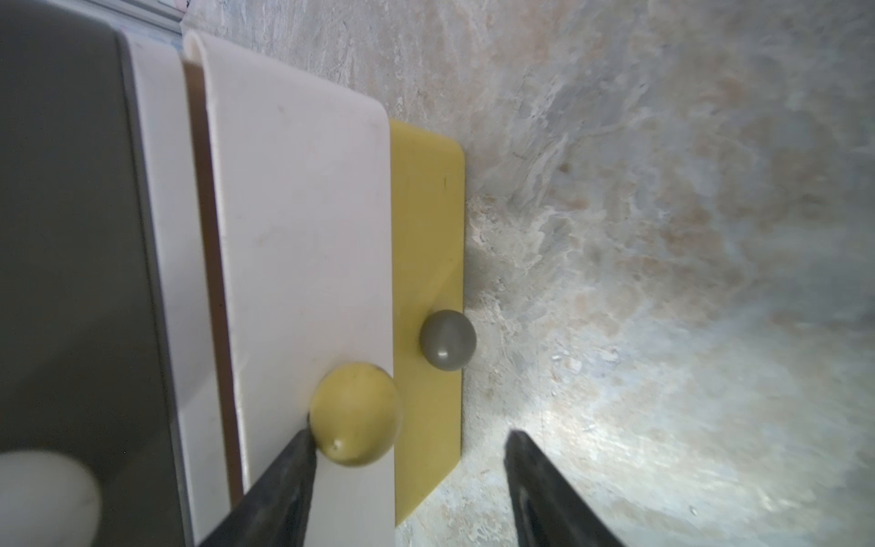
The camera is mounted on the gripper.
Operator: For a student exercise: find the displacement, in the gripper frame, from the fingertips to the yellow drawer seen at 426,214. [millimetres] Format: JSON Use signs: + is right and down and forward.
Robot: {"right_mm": 2, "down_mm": -46, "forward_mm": 80}
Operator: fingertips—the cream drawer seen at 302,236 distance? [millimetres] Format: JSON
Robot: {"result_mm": 70}
